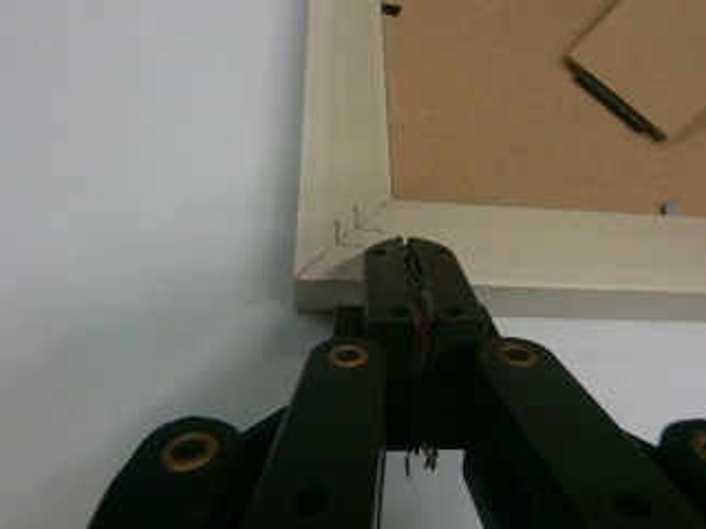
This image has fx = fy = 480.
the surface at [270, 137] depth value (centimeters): 18.6
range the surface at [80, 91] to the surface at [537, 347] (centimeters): 19.4
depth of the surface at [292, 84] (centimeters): 20.0
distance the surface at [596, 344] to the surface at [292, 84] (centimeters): 15.2
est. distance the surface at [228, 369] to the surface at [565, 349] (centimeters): 10.2
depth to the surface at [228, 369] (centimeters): 14.3
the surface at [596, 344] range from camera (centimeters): 14.8
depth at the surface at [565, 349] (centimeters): 14.5
